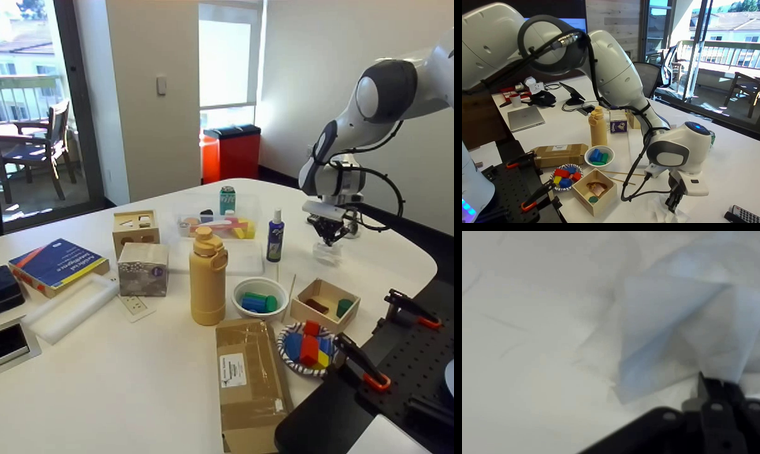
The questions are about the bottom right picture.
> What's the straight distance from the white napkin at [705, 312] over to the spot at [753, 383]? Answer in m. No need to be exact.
0.04 m
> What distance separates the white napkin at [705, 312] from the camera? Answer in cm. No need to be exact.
16 cm
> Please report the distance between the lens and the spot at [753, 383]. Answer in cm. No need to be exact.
16 cm
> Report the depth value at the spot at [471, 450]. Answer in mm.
243 mm
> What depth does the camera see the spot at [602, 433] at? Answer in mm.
222 mm
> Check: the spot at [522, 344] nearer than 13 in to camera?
Yes
